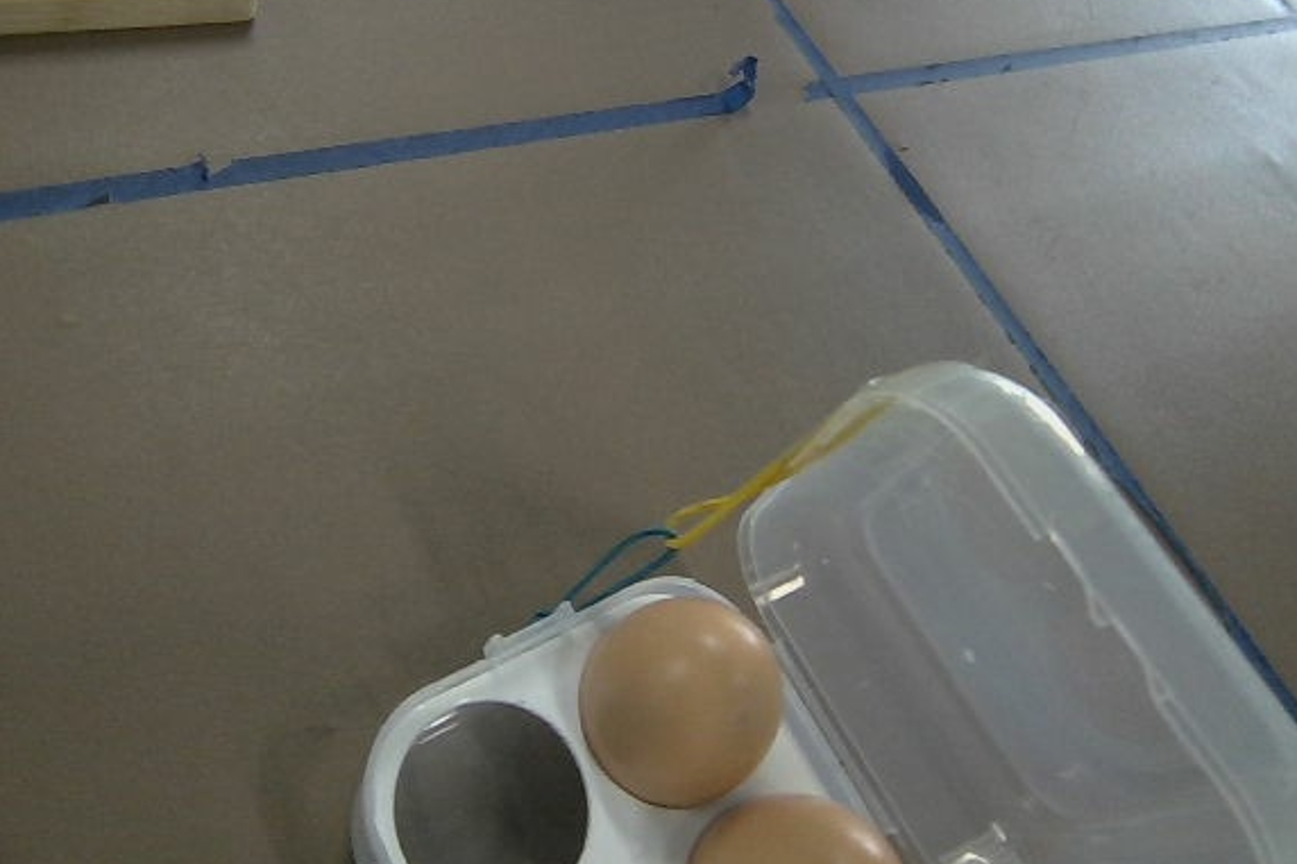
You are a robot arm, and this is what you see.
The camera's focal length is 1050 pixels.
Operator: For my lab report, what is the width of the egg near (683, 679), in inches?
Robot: ~1.8 inches
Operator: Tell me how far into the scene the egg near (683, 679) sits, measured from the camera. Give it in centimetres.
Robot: ~22.5 centimetres
